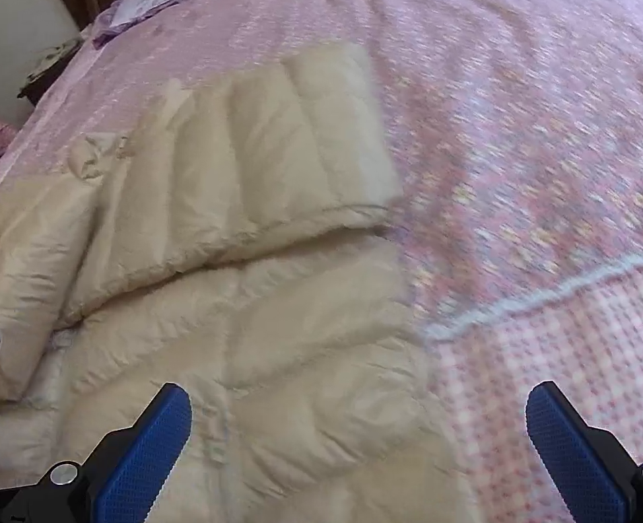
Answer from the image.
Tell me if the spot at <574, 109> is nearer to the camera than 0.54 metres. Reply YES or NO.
YES
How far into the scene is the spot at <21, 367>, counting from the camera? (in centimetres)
19.9 centimetres
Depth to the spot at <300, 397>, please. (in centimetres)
15.0 centimetres
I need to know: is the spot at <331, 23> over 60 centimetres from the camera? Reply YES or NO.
NO
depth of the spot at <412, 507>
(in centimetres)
11.2 centimetres
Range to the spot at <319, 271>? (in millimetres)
181 millimetres
